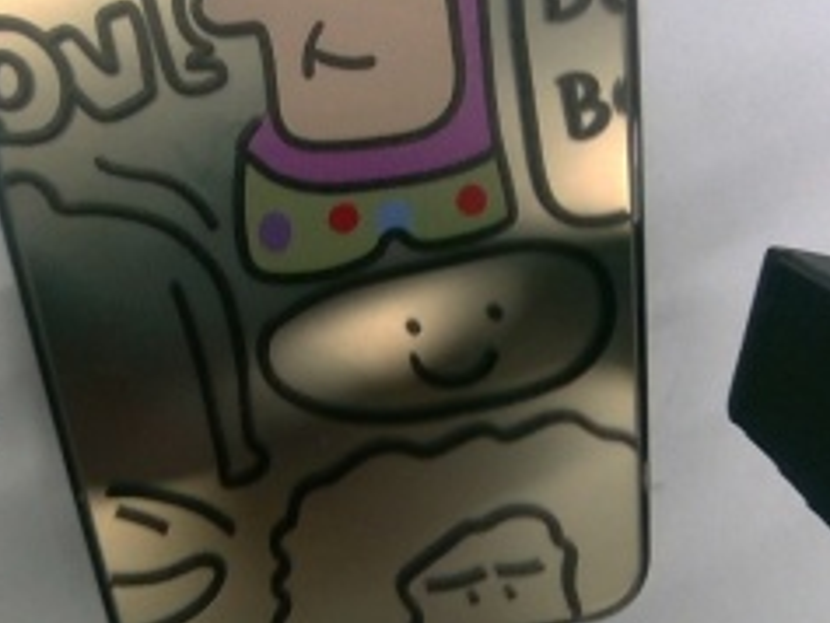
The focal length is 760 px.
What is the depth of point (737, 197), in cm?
11.0
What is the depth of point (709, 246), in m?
0.11
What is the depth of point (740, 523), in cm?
12.5
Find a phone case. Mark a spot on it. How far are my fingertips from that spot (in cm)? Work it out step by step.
Where the fingertips would meet: at (360, 286), depth ≈ 10.8 cm
Phone case: at (302, 89), depth ≈ 9.0 cm
Ahead = object depth − fingertip depth = 9.0 − 10.8 = -1.8 cm
Right of the fingertips ≈ -0.8 cm
Down from the fingertips ≈ -2.3 cm
Straight-line distance = √(ahead² + right² + down²) = √((-1.8)² + (-0.8)² + (-2.3)²) = 3.0 cm
